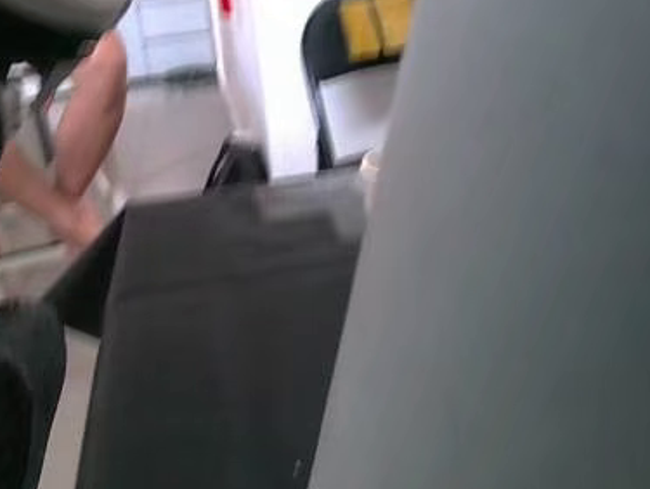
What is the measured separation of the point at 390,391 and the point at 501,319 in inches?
0.71

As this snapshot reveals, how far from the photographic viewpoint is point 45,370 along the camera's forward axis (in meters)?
0.086

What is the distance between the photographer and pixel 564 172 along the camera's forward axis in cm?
6.4

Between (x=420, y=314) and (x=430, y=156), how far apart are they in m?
0.017

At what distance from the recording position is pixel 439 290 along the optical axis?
7.5cm

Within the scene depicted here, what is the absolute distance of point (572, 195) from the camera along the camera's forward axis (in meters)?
0.064

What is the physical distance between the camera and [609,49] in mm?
63

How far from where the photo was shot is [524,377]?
6.3 cm

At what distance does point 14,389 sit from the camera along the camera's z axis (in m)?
0.080

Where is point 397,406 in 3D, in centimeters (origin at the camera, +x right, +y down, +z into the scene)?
(0.8, 1.8, 8.0)

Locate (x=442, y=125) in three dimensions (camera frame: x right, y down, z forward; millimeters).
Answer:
(12, -13, 76)

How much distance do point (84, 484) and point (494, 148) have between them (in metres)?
0.237

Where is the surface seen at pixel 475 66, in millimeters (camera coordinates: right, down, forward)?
(15, -18, 72)

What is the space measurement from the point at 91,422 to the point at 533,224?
0.260 m

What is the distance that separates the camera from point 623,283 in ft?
0.209

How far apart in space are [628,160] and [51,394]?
0.070 metres

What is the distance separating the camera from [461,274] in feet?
0.239

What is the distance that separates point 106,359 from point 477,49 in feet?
0.949
